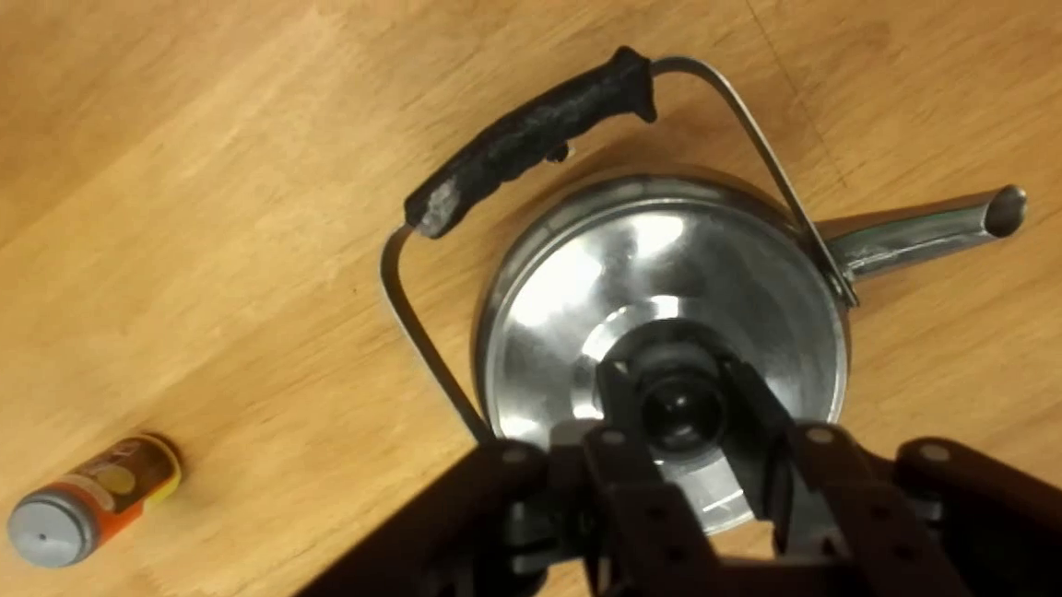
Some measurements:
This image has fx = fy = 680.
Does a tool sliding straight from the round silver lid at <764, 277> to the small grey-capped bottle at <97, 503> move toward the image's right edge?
No.

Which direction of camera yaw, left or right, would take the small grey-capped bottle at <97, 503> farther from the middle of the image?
Right.

